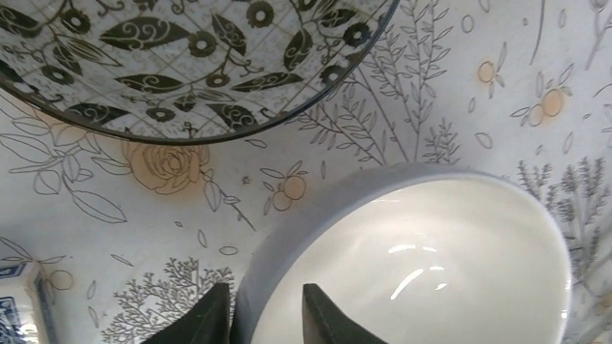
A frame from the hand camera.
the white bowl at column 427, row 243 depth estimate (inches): 6.3
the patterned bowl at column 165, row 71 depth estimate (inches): 4.8
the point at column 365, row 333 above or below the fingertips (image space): below
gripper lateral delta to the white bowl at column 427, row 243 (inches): 2.4 right
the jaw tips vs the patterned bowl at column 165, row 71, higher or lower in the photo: lower
